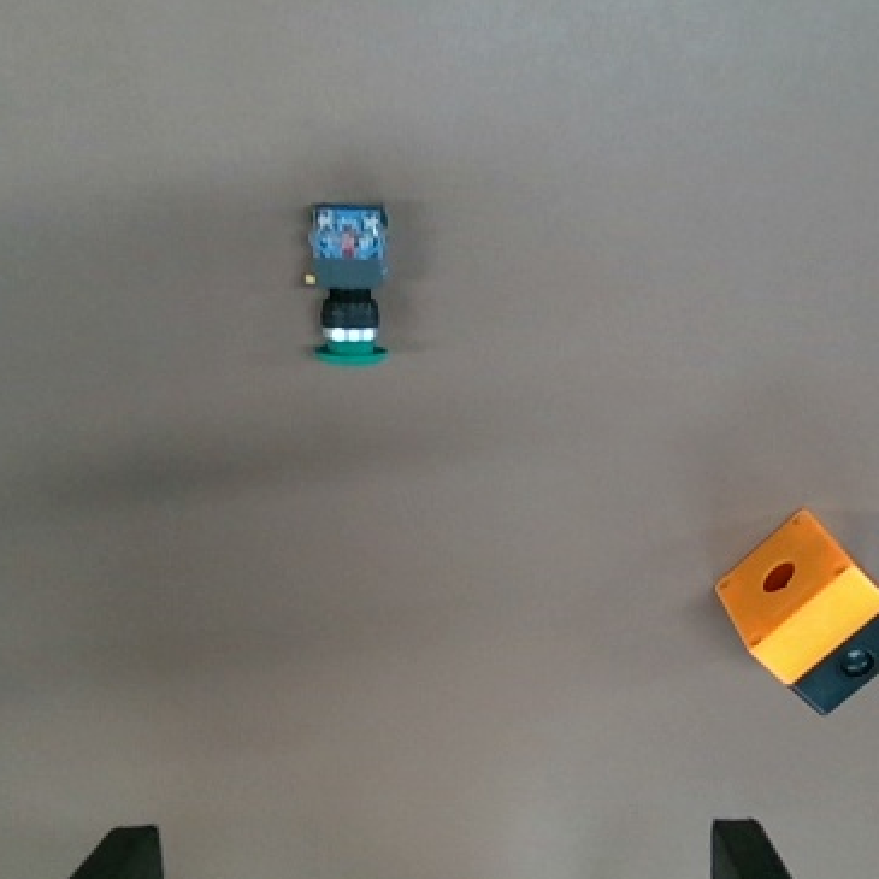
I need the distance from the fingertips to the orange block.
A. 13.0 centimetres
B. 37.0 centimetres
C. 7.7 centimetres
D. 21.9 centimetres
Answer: B.
